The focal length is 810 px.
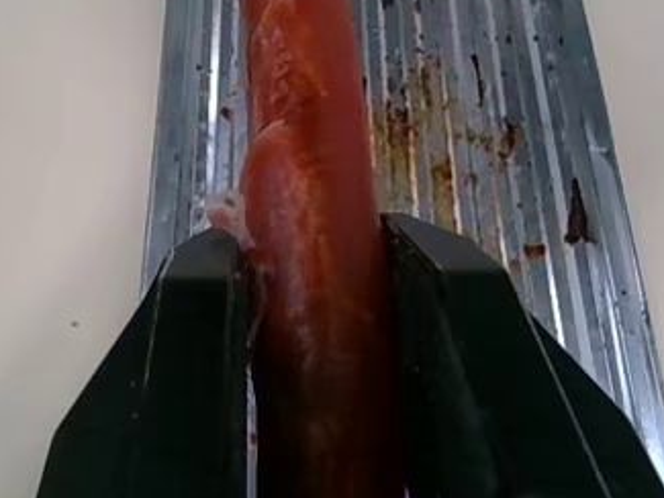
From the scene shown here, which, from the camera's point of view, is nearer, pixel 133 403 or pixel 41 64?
pixel 133 403

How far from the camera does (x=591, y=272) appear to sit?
24.2cm

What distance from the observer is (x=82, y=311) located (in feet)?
0.766

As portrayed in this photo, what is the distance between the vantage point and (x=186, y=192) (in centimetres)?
23.7

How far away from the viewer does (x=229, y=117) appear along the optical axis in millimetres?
250

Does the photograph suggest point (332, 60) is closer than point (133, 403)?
No

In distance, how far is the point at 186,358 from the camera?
6.9 cm

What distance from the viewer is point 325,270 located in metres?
0.089

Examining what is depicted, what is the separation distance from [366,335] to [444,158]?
0.174 meters

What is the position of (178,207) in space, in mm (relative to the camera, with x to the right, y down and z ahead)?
(-45, -12, 235)

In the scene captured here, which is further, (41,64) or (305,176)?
(41,64)

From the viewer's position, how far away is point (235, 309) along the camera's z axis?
7.6 centimetres

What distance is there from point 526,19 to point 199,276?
8.81 inches

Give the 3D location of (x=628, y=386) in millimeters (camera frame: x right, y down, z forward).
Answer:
(80, 37, 230)

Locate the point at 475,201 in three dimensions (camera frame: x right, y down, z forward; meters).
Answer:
(0.043, -0.015, 0.250)

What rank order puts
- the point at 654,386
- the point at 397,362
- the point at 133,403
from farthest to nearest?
the point at 654,386, the point at 397,362, the point at 133,403

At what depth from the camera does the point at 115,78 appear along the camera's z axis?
26.4 cm

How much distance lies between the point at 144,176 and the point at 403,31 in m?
0.098

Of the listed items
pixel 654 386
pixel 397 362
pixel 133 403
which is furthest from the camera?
pixel 654 386

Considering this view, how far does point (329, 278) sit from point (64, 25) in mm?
219

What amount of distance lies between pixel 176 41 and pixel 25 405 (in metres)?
0.118

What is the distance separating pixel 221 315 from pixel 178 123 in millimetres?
178

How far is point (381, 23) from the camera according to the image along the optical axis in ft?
0.878
